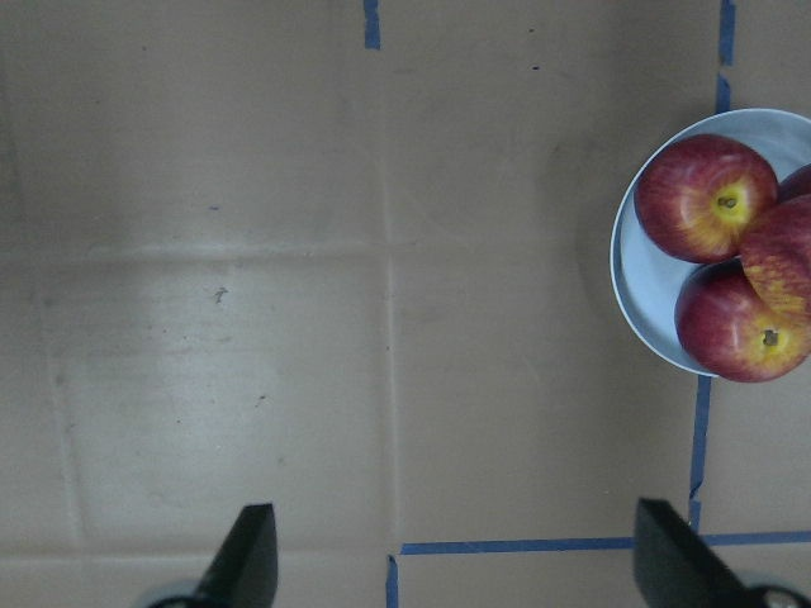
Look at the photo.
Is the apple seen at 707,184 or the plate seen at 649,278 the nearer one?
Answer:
the apple
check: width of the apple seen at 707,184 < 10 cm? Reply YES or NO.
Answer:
YES
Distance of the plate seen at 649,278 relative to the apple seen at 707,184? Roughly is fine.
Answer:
0.09 m
